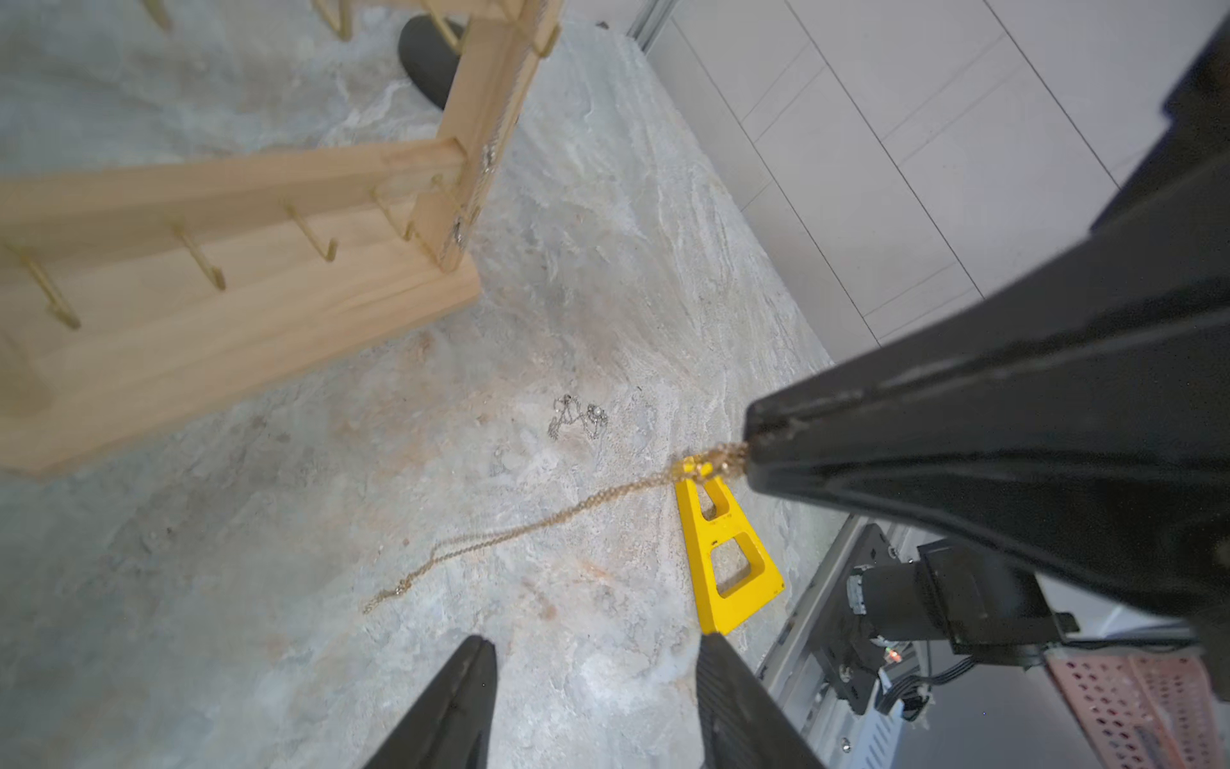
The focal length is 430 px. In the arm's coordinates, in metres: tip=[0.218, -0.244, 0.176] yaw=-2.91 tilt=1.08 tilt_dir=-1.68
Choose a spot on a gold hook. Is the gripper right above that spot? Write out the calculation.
Gold hook: pixel (292, 212)
Where the gripper would land: (424, 657)
Error right in the image ≈ -0.104 m
Error up in the image ≈ 0.159 m
Image right, in the arm's axes = (cos(yaw), sin(yaw)) = (cos(-2.91), sin(-2.91)) = (-0.973, -0.230)
Image up, in the arm's axes = (-sin(yaw), cos(yaw)) = (0.230, -0.973)
Move = error right × image right + error up × image up = -0.104 × (-0.973, -0.230) + 0.159 × (0.230, -0.973) = (0.138, -0.131) m
Goal = tip + move = (0.218, -0.244) + (0.138, -0.131) = (0.356, -0.375) m
Length of the move = √(0.138² + (-0.131)²) = 0.190 m
Lined up (within 0.02 m)? 0.190 ≥ 0.02, so no
